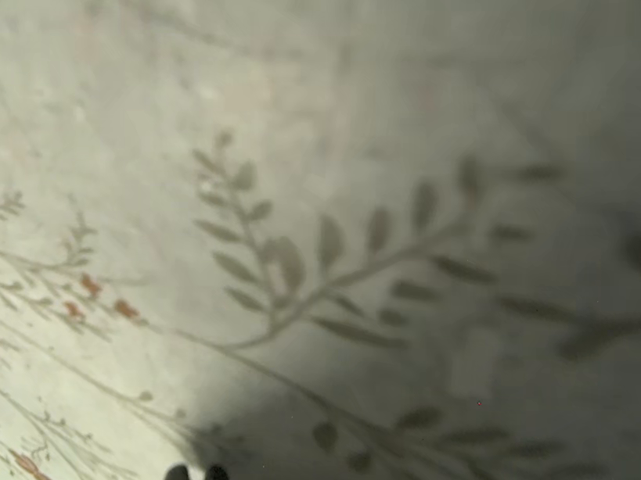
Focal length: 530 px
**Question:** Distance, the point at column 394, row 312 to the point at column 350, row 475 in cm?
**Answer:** ~3.5 cm.

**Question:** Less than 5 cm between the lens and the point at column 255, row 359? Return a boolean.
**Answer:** False

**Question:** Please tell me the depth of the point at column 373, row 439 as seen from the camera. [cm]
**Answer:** ~7.4 cm.

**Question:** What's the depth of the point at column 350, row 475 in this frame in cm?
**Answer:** ~8.2 cm.

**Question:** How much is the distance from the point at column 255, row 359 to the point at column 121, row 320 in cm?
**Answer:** ~2.3 cm.

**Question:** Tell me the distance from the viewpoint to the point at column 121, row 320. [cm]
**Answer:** ~7.9 cm.

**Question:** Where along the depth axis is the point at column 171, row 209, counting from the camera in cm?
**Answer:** ~6.0 cm.

